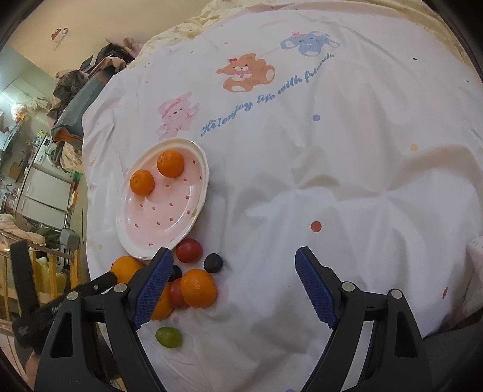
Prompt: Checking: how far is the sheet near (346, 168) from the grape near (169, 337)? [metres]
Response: 0.278 m

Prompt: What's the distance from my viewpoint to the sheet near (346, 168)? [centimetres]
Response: 17.1 cm

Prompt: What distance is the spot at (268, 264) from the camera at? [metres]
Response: 0.170 m

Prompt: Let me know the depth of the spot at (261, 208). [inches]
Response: 8.0 in

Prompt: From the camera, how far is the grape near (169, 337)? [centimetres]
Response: 16.6 cm

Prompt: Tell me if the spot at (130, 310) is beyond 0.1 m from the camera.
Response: no

